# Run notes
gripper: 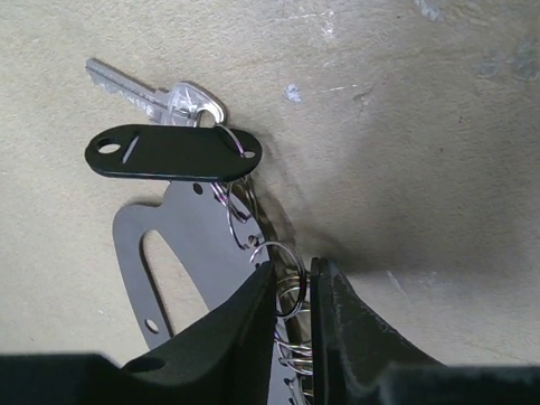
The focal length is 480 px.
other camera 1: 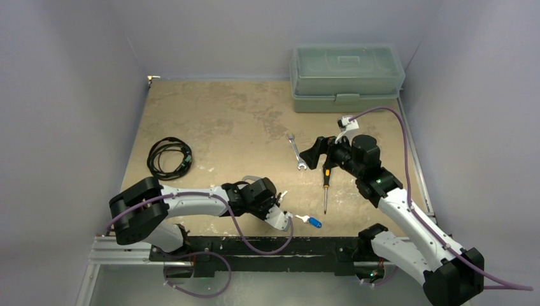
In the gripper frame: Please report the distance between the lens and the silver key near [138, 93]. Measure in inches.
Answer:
6.0 inches
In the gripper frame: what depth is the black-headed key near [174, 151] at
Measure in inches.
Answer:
5.2 inches
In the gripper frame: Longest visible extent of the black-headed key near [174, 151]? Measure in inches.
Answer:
1.9 inches
